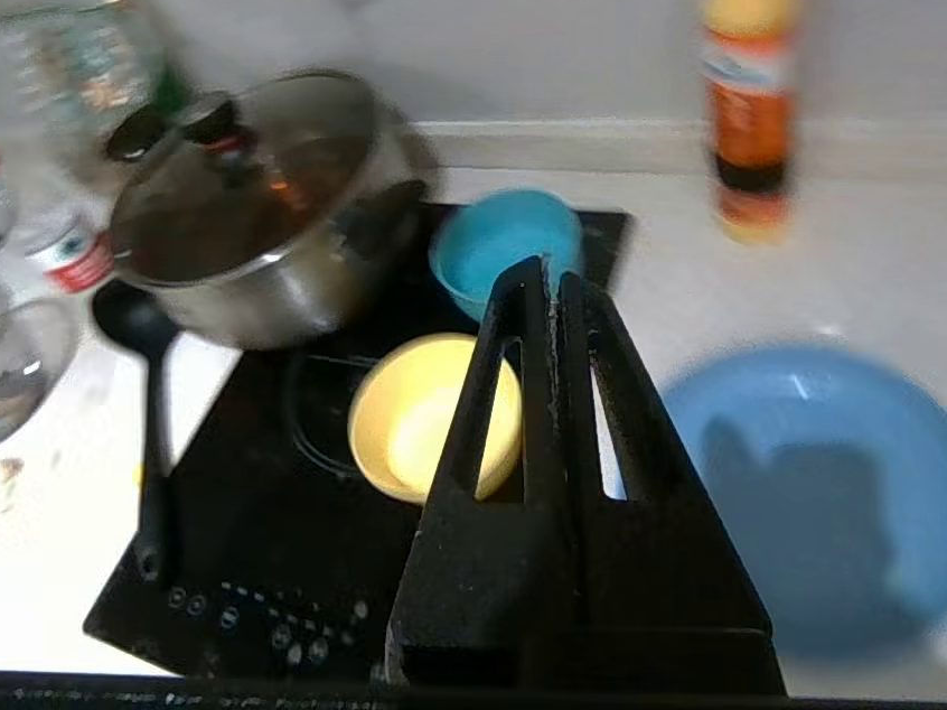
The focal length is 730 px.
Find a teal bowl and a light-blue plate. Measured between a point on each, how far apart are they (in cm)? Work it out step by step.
Teal bowl: at (500, 239), depth ≈ 60.0 cm
Light-blue plate: at (824, 485), depth ≈ 42.4 cm
Difference in the image plane ≈ 24.6 cm
Depth difference = 60.0 − 42.4 = 17.6 cm
Distance = √(difference in the image plane² + depth difference²) = √(24.6² + 17.6²) = 30.2 cm
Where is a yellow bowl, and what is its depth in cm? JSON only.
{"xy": [418, 413], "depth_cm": 53.6}
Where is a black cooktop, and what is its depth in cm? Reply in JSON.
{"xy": [260, 566], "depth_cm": 51.0}
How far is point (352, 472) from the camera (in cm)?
53.5
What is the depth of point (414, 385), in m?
0.539
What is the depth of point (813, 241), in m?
0.522
